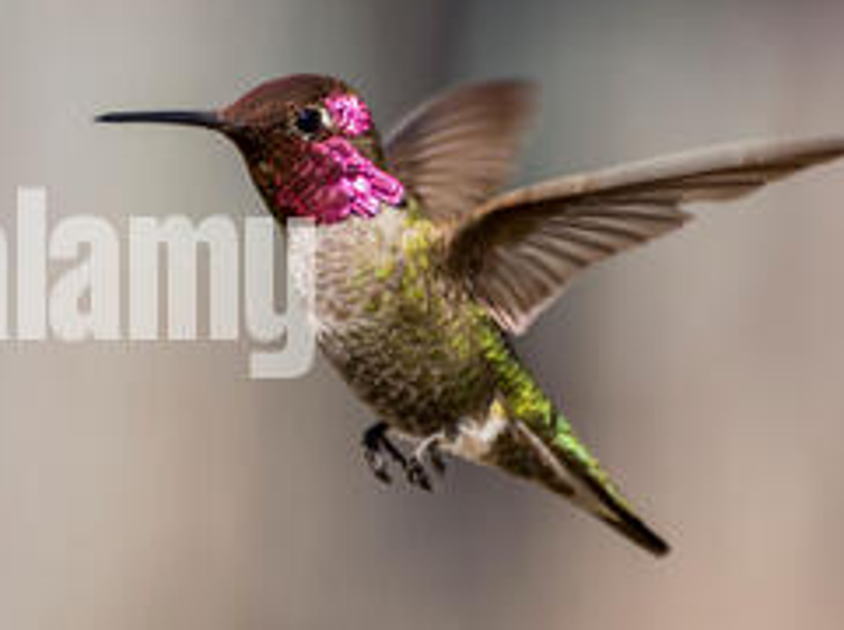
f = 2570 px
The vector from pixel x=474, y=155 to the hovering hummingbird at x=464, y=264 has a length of 4.6 cm.
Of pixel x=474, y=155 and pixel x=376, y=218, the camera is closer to pixel x=376, y=218.
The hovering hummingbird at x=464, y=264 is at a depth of 35.3 cm.
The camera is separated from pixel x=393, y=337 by 33.6 cm.
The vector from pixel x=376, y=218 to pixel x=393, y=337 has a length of 1.6 cm.
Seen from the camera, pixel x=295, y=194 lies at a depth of 32.1 cm.
